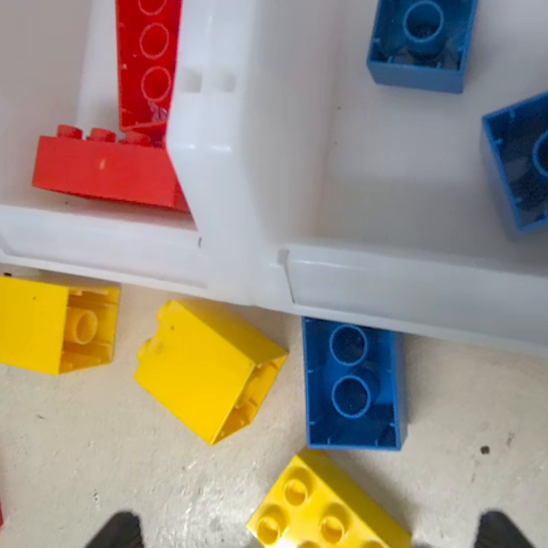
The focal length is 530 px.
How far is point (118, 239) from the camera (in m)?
0.188
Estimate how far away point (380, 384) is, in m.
0.186
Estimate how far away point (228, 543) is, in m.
0.213
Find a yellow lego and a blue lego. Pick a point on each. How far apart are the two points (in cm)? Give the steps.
Yellow lego: at (325, 531), depth ≈ 18.0 cm
Blue lego: at (429, 1), depth ≈ 18.5 cm
Gap in the image plane ≈ 17.4 cm
Depth gap = 18.5 - 18.0 = 0.5 cm
Straight-line distance = √(gap in the image plane² + depth gap²) = √(17.4² + 0.5²) = 17.4 cm
